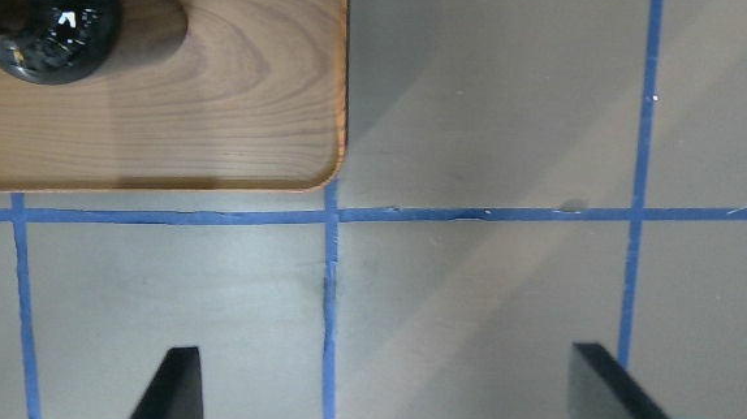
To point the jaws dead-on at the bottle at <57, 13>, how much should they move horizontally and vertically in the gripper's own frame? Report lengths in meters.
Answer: left by 0.14; up by 0.10
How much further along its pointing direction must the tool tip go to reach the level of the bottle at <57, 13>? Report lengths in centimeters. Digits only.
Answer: 13
